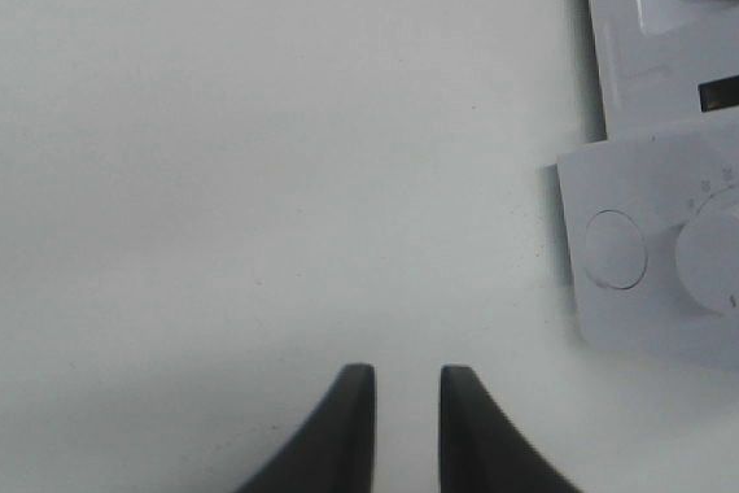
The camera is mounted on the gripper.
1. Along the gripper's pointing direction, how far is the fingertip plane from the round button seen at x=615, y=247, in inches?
6.4 in in the pointing direction.
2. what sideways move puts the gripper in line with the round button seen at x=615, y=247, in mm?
93 mm right, roughly.
